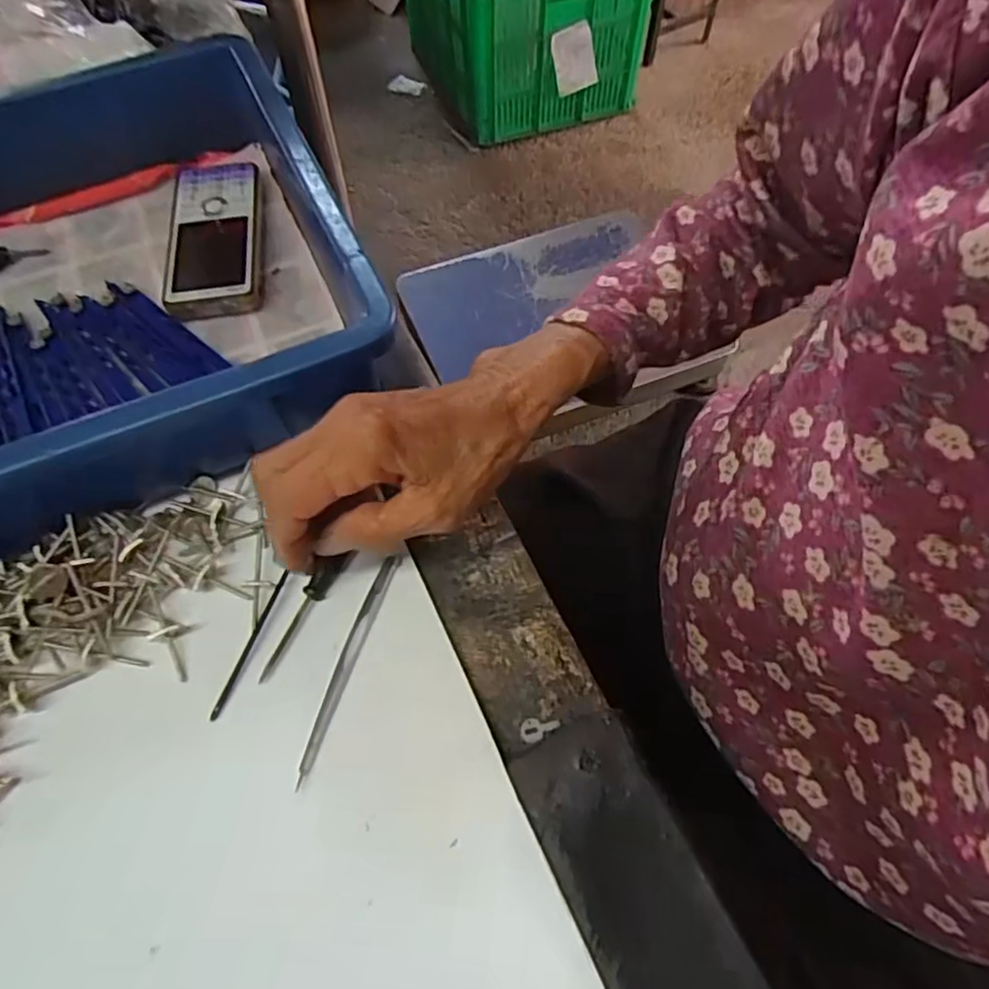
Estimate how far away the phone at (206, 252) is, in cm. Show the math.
Edge pixels: (211, 164), (213, 318)
Physical size across the view: about 9.8 cm
Apparent size = sqrt((213 - 211)^2 + (318 - 164)^2) = 154 px
Focal length: about 630 px
Distance from the camera = focal length * physical size / apparent size = 630 * 9.8 / 154 = 40.1 cm
